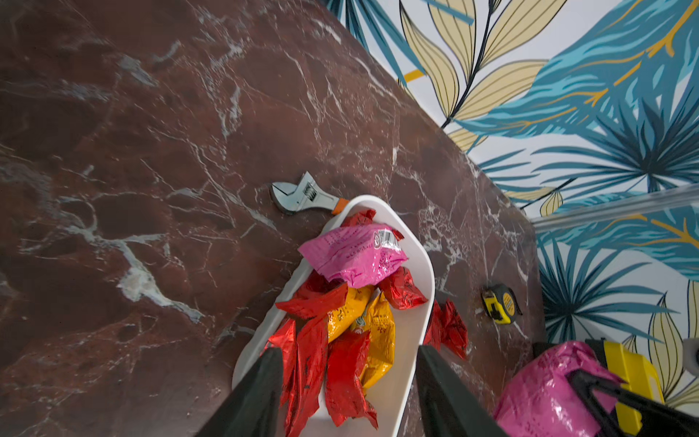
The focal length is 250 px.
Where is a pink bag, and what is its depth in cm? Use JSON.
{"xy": [355, 254], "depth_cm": 19.8}
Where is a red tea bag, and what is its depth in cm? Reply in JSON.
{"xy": [346, 401], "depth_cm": 23.2}
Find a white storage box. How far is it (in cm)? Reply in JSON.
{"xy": [387, 395], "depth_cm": 25.8}
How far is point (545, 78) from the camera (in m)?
0.47
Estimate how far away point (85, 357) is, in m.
0.17
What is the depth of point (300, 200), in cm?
28.4
